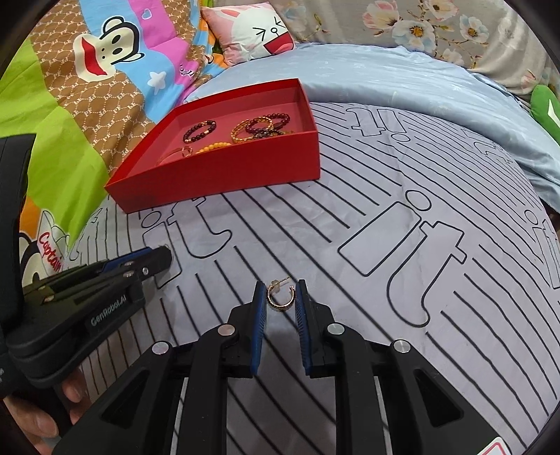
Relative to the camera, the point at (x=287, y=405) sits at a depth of 9.3 cm.
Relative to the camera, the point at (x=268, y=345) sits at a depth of 11.7 cm.
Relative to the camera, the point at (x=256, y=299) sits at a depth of 9.7 cm.
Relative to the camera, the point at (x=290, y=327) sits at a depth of 12.2 cm.
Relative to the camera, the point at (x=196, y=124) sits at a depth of 35.5 cm.
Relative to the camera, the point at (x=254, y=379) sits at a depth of 10.5 cm.
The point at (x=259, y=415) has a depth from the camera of 9.1 cm.
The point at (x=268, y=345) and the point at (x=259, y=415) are 4.5 cm apart.
